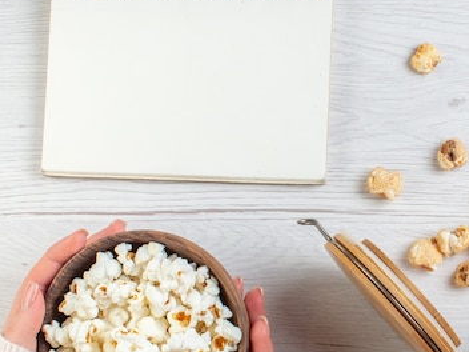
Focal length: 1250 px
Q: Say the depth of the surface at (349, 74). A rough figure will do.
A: 0.95 meters
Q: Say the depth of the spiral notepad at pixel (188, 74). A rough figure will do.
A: 0.94 meters
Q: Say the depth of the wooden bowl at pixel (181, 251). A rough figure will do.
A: 0.83 meters
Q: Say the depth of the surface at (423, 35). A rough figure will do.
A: 0.96 meters
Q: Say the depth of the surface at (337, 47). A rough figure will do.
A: 0.96 meters
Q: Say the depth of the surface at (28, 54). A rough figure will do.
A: 0.96 meters
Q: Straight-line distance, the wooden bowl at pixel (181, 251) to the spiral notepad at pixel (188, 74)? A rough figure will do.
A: 0.17 meters
